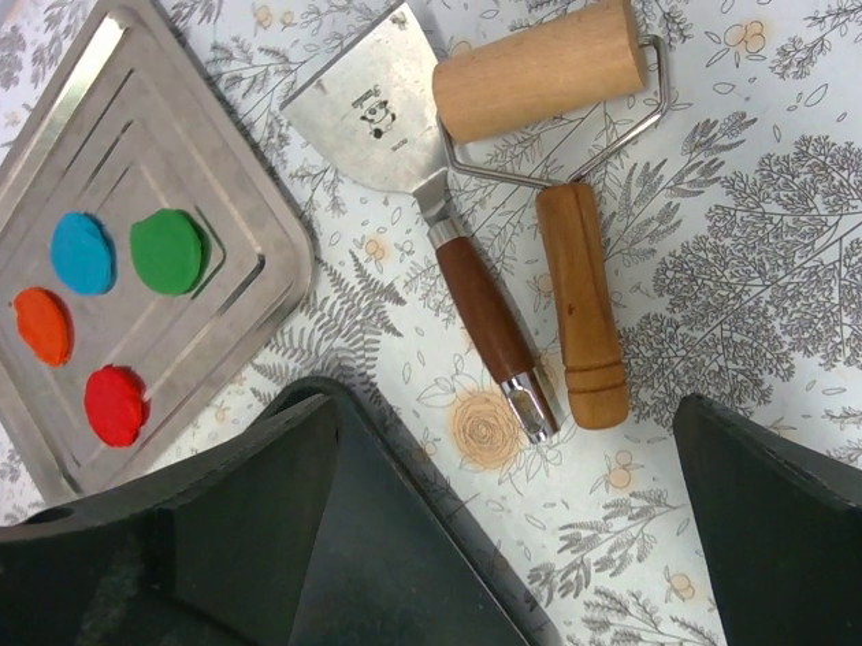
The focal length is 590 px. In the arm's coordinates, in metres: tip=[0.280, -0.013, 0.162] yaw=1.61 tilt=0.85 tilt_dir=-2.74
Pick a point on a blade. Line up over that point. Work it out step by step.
Blade: at (360, 110)
Going straight down, the gripper lands at: (625, 347)
Gap right in the image ≈ -0.140 m
Gap up in the image ≈ 0.123 m
Image right, in the arm's axes = (cos(yaw), sin(yaw)) = (cos(1.61), sin(1.61)) = (-0.039, 0.999)
Image up, in the arm's axes = (-sin(yaw), cos(yaw)) = (-0.999, -0.039)
Move = gap right · image right + gap up · image up = -0.140 · (-0.039, 0.999) + 0.123 · (-0.999, -0.039) = (-0.117, -0.145) m
New position = tip + move = (0.280, -0.013) + (-0.117, -0.145) = (0.163, -0.158) m
Distance to move = √((-0.117)² + (-0.145)²) = 0.186 m
Lined up before the move (within 0.02 m)? 0.186 ≥ 0.02, so no
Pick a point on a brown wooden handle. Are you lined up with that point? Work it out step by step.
Brown wooden handle: at (489, 320)
Going straight down, the gripper lands at: (625, 347)
Gap right in the image ≈ -0.067 m
Gap up in the image ≈ 0.012 m
Image right, in the arm's axes = (cos(yaw), sin(yaw)) = (cos(1.61), sin(1.61)) = (-0.039, 0.999)
Image up, in the arm's axes = (-sin(yaw), cos(yaw)) = (-0.999, -0.039)
Move = gap right · image right + gap up · image up = -0.067 · (-0.039, 0.999) + 0.012 · (-0.999, -0.039) = (-0.009, -0.067) m
New position = tip + move = (0.280, -0.013) + (-0.009, -0.067) = (0.271, -0.080) m
Distance to move = √((-0.009)² + (-0.067)²) = 0.068 m
Lined up (within 0.02 m)? 0.068 ≥ 0.02, so no
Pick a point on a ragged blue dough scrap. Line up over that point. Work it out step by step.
Ragged blue dough scrap: at (82, 253)
Going straight down, the gripper lands at: (625, 347)
Gap right in the image ≈ -0.403 m
Gap up in the image ≈ 0.055 m
Image right, in the arm's axes = (cos(yaw), sin(yaw)) = (cos(1.61), sin(1.61)) = (-0.039, 0.999)
Image up, in the arm's axes = (-sin(yaw), cos(yaw)) = (-0.999, -0.039)
Move = gap right · image right + gap up · image up = -0.403 · (-0.039, 0.999) + 0.055 · (-0.999, -0.039) = (-0.039, -0.405) m
New position = tip + move = (0.280, -0.013) + (-0.039, -0.405) = (0.241, -0.418) m
Distance to move = √((-0.039)² + (-0.405)²) = 0.407 m
Lined up before the move (within 0.02 m)? 0.407 ≥ 0.02, so no
